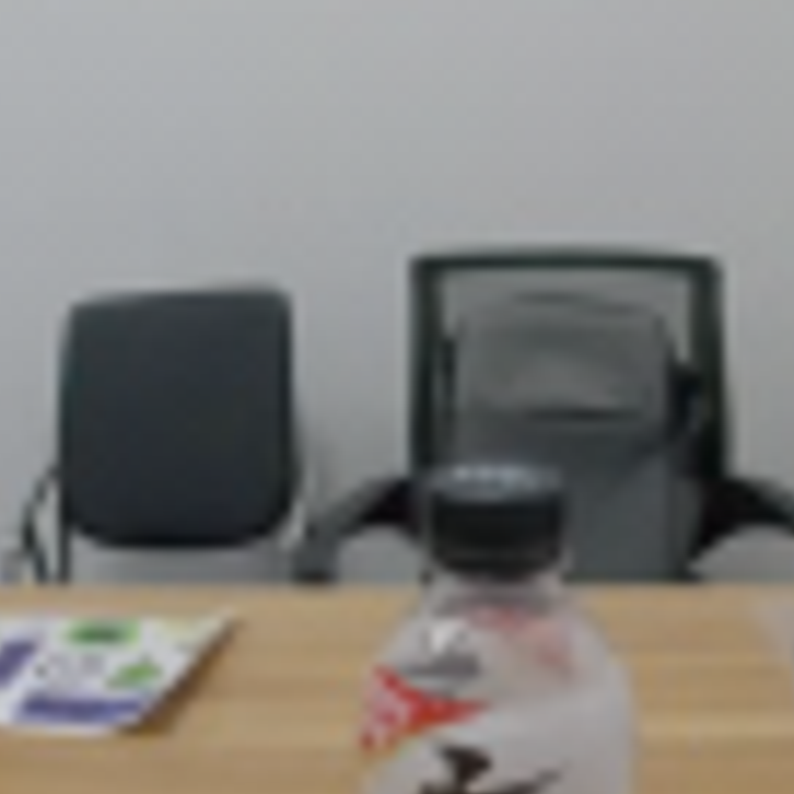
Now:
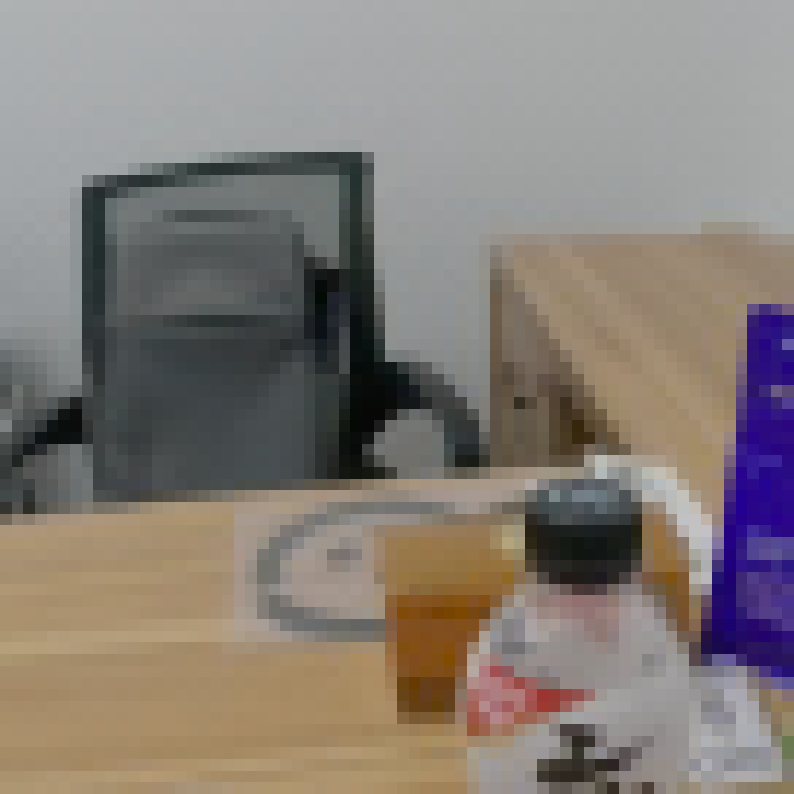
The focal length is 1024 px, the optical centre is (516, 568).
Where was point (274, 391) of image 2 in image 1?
[632, 492]
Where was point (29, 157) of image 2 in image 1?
[328, 228]
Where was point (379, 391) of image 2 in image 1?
[723, 505]
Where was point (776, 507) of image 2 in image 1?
out of view
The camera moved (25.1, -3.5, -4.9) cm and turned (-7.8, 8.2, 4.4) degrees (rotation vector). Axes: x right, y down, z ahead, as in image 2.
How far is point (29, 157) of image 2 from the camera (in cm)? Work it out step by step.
Same point in image 1: (328, 228)
Lens distortion: too large to triangulate
Estimated depth ≈ 150.5 cm
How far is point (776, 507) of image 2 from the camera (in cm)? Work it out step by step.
Same point in image 1: out of view, so can't triangulate
Estimated depth ≈ 51.6 cm
